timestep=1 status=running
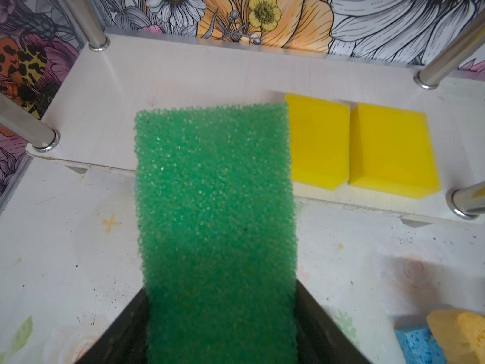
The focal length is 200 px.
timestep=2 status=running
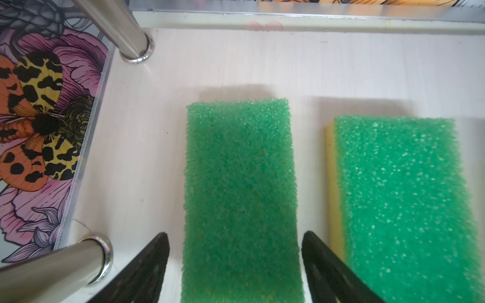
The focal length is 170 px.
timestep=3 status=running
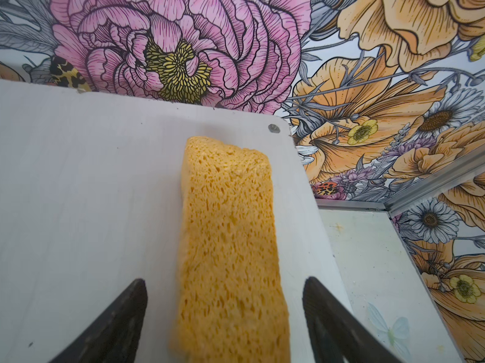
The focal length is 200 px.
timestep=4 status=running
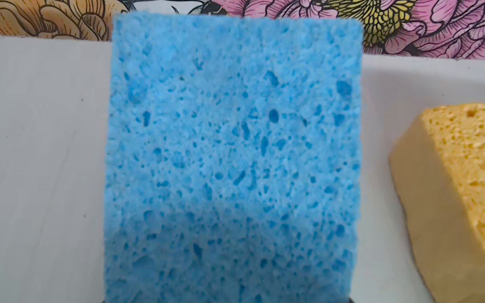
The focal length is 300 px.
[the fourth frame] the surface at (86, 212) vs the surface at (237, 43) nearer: The surface at (237, 43)
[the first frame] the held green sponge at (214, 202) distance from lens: 0.082 m
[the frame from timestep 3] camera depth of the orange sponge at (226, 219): 0.108 m
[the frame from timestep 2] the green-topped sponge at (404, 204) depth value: 0.094 m
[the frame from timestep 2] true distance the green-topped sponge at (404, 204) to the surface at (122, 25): 0.210 m
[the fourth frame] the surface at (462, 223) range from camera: 0.110 m
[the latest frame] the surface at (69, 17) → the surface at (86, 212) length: 0.278 m
